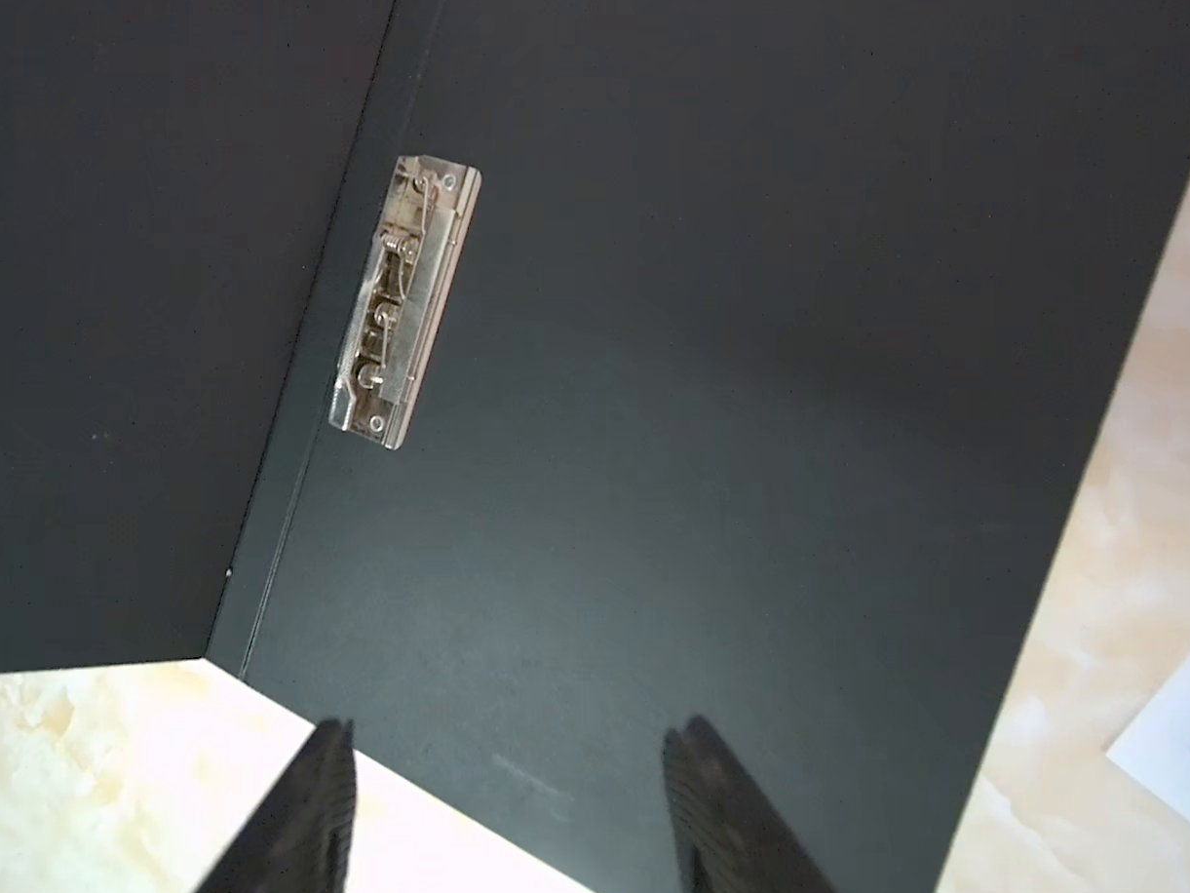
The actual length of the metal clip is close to ninety-seven millimetres.
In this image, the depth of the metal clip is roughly two hundred thirty-six millimetres.
